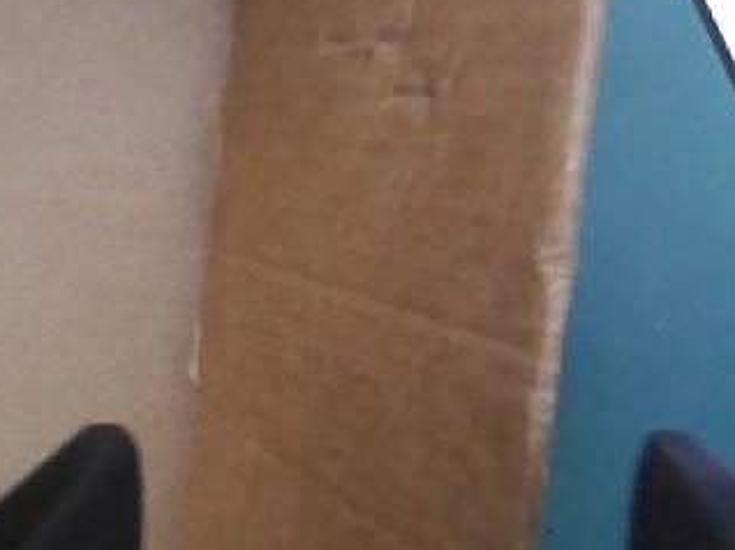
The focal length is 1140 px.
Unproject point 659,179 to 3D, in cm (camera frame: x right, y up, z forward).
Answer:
(6.2, 2.1, 24.3)

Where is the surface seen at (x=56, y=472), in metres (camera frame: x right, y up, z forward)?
(-0.029, -0.018, 0.107)

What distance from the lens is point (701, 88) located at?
0.24 meters

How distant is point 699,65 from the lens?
0.24 metres

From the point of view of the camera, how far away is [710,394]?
247mm

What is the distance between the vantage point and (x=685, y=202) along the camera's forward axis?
245 millimetres

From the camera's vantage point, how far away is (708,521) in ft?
0.33

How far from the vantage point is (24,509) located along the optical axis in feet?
0.33

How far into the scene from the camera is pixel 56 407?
0.24m

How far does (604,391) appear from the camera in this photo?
24.4 centimetres

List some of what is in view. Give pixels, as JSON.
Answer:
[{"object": "upright wall", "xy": [396, 169]}]
